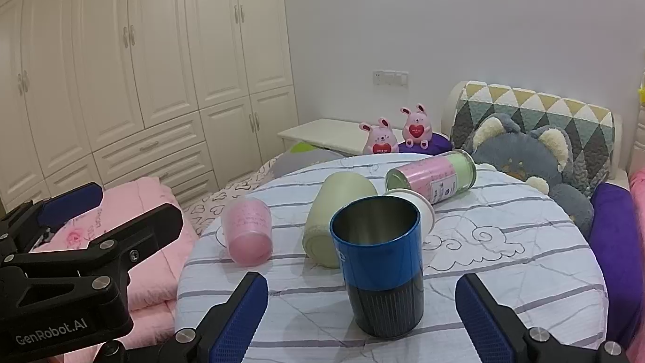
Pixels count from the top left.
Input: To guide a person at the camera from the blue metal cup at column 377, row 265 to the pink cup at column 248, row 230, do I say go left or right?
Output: Left
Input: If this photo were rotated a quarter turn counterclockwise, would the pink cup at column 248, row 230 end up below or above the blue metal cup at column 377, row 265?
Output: Below
